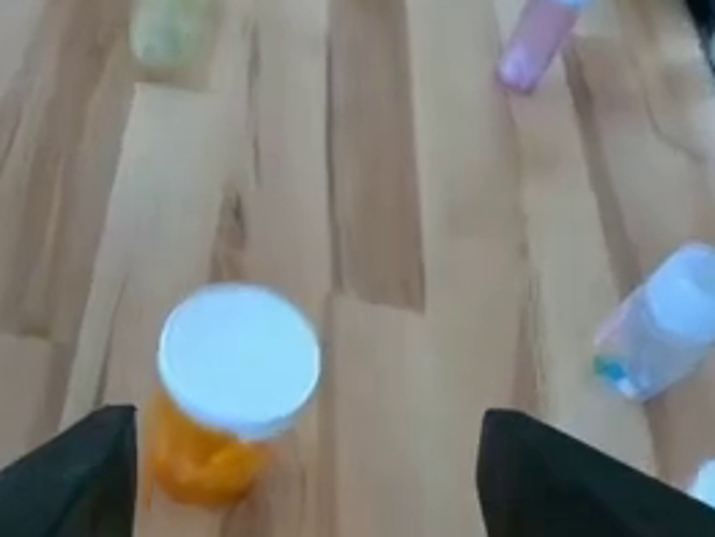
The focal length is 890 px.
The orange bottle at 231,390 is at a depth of 9.2in.
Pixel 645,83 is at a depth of 19.8in.
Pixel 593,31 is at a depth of 20.5in.
